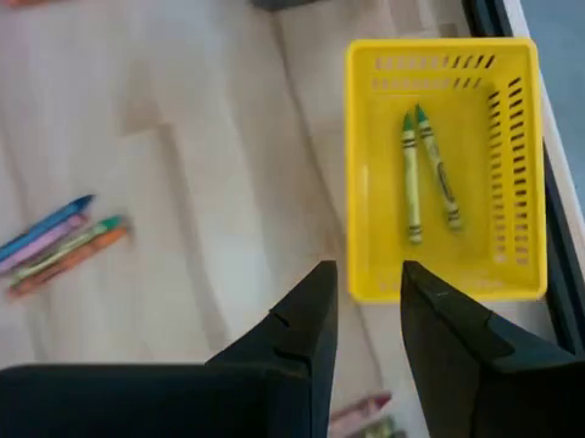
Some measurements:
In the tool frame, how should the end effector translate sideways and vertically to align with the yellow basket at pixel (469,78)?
7.3 cm to the right / 5.1 cm up
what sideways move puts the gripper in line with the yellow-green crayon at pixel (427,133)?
4.7 cm to the right
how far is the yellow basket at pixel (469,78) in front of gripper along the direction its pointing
About 18.2 cm
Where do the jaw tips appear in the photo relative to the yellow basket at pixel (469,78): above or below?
Below
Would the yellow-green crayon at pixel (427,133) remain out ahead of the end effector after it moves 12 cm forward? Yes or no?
Yes
